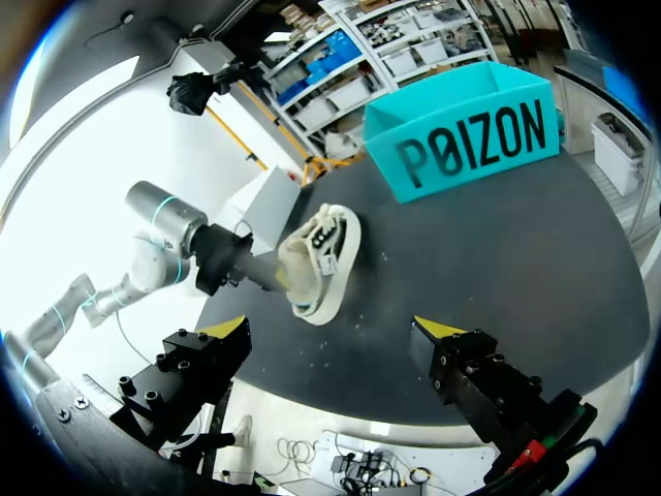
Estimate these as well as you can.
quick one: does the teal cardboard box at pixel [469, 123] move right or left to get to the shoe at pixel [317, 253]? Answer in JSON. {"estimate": "left"}
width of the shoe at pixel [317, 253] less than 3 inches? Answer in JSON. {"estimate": false}
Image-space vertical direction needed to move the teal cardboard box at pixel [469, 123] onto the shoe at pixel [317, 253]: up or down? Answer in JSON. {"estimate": "down"}
